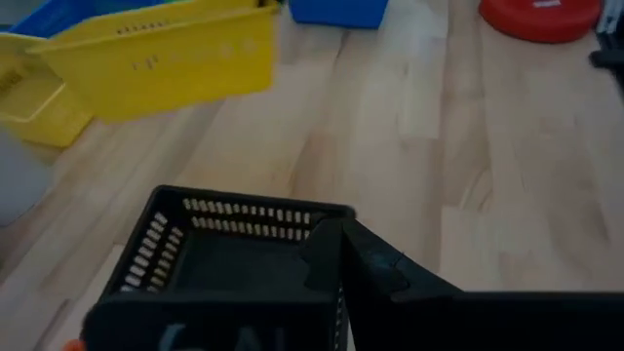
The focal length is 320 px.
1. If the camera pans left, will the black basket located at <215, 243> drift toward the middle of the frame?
Yes
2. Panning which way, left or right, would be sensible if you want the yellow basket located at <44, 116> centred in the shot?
Left
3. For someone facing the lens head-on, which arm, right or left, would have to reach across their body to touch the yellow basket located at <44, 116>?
Left
